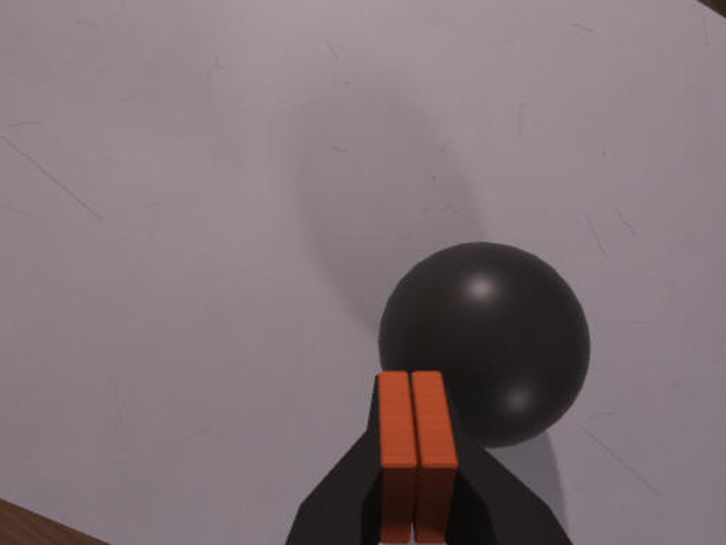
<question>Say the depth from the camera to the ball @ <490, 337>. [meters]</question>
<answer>0.129 m</answer>
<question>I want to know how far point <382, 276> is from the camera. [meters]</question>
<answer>0.193 m</answer>
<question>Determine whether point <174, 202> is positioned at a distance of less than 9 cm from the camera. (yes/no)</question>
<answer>no</answer>
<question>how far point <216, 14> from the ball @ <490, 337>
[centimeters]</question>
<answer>15.9 cm</answer>
